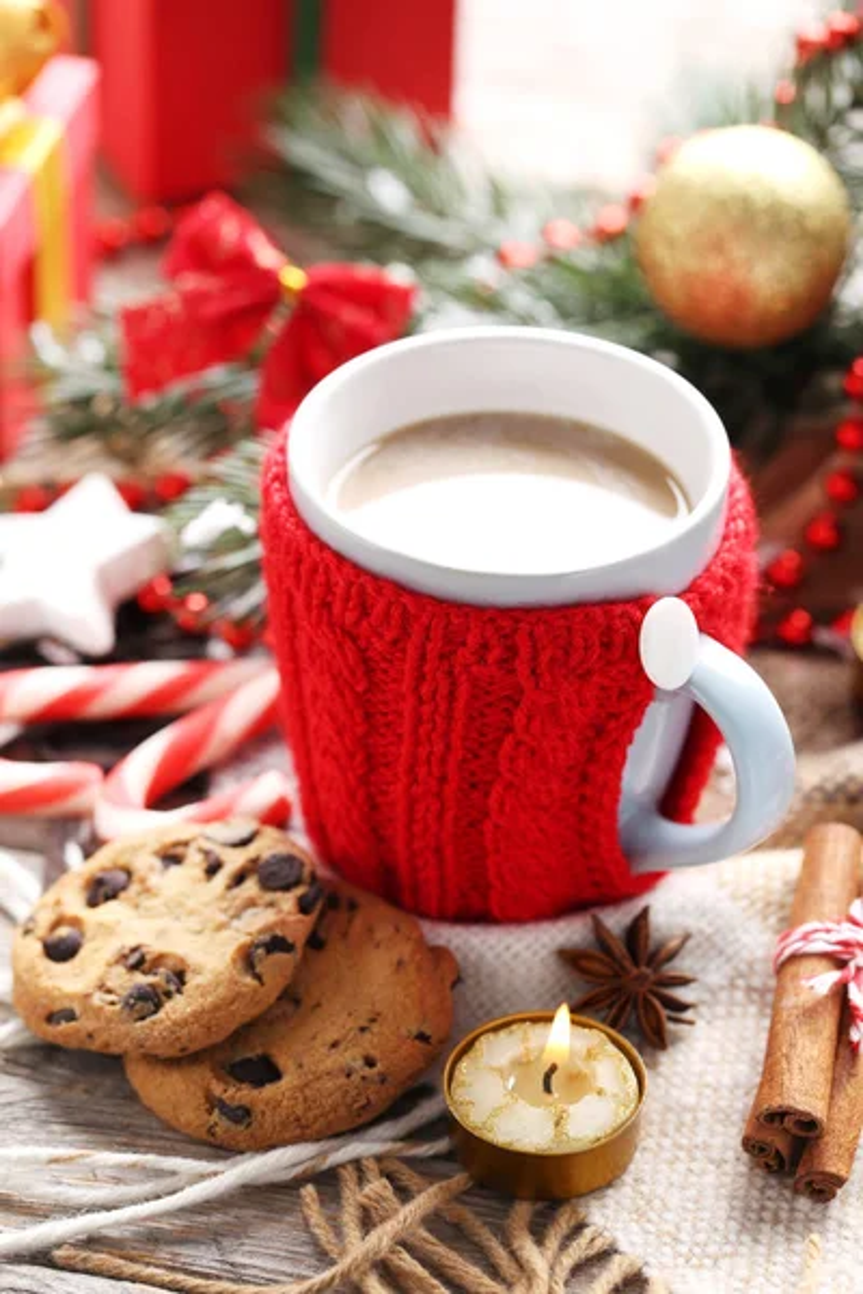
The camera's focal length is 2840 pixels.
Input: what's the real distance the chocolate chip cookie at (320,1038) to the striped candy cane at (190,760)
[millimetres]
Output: 99 millimetres
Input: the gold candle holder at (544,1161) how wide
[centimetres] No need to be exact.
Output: 4 centimetres
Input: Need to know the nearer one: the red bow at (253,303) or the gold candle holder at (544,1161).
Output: the gold candle holder
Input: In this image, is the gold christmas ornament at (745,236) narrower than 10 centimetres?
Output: yes
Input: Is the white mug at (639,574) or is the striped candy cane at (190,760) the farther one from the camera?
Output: the striped candy cane
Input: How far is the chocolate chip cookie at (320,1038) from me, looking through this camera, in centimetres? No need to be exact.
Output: 56 centimetres
